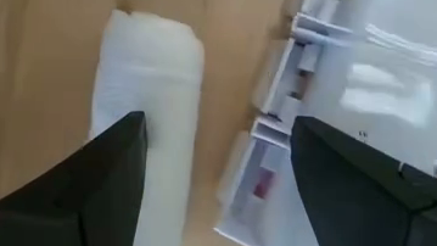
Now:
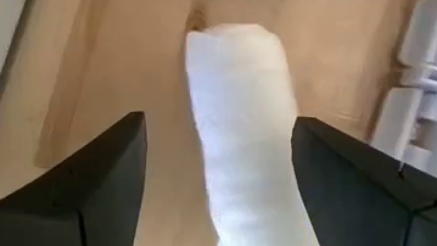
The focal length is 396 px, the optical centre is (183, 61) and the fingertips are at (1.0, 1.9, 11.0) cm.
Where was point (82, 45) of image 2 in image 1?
[3, 52]
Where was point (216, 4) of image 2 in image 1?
out of view
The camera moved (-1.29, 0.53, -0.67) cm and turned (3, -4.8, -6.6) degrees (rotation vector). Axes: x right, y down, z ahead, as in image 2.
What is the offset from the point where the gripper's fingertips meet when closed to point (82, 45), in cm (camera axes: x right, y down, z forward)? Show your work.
In image 1: (3, 52)
Lens distortion: small
With the camera's turn undone = (3, 52) rotated by (-3, 4.8, 6.6) degrees = (43, 55)
Shift in x = 43 - 82 = -39 px
Pixels from centre = 43 - 183 = -140 px
Depth = (focal length · move right - pixels from centre · move ahead) / shift = (396 · (-1.29) - (-140) · (-0.67)) / (-39) = (-510.84 - 93.8) / (-39) = -604.64 / (-39) = 15.5 cm
Right of the camera = (x - centre x) · depth / focal length = (82 - 183) · 15.5 / 396 = -4.0 cm
Down from the camera = (y - centre y) · depth / focal length = (45 - 61) · 15.5 / 396 = -0.6 cm
Offset = (right, down, depth) - fingertips = (-4.0, -0.6, 15.5) - (1.0, 1.9, 11.0) = (-5.0, -2.5, 4.5) cm
Would the fingertips close on that exact spot? no
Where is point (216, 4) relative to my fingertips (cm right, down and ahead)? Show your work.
In image 1: out of view, so can't triangulate
Depth by eye ≈ 14.7 cm
Right of the camera = (x - centre x) · depth / focal length = (216 - 183) · 14.7 / 396 = 1.2 cm
Down from the camera = (y - centre y) · depth / focal length = (4 - 61) · 14.7 / 396 = -2.1 cm
Offset = (right, down, depth) - fingertips = (1.2, -2.1, 14.7) - (1.0, 1.9, 11.0) = (0.2, -4.0, 3.7) cm
Would the fingertips close on that exact spot? no
